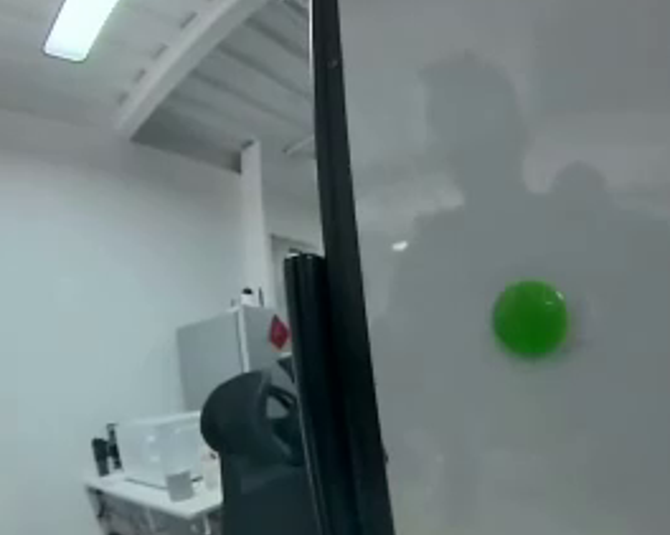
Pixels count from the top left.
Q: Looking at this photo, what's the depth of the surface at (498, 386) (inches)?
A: 6.0
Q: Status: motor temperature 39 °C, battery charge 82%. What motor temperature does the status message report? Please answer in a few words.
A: 39 °C
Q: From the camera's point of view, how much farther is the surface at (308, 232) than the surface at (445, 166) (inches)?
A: 124.8
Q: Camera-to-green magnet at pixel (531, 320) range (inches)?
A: 5.7
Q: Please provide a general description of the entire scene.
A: A glossy, pale panel with a dark frame fills the right side of the view, bearing a round green object and a faint reflection or shadow of a figure. To the left, a dark chair stands near a white table holding several items, with a grey cabinet-like object behind it. The room has white walls and a ceiling light.
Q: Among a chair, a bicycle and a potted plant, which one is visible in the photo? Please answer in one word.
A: Chair
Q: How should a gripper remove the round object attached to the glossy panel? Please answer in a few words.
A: Grip its edges and pull outward.
